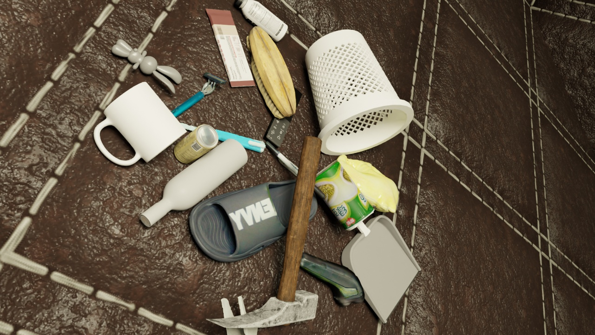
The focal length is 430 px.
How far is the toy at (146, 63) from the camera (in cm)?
67.4
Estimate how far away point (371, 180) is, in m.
0.86
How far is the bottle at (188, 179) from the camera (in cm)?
65.1
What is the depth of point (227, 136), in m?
0.72
